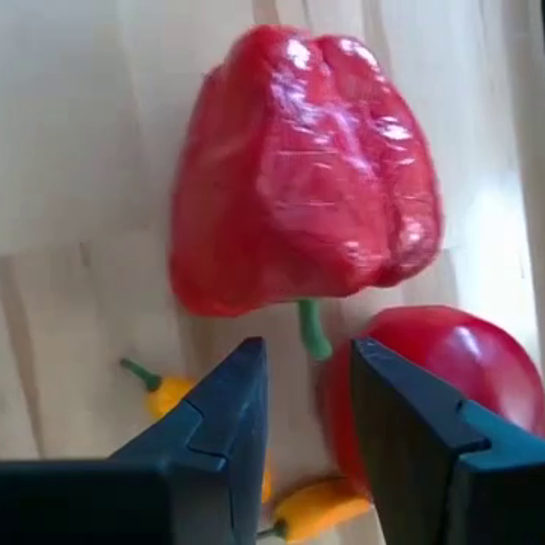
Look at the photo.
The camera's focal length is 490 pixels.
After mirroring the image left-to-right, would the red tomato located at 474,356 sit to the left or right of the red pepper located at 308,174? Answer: Left
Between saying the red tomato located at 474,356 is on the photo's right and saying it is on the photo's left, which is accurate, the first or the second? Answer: The first
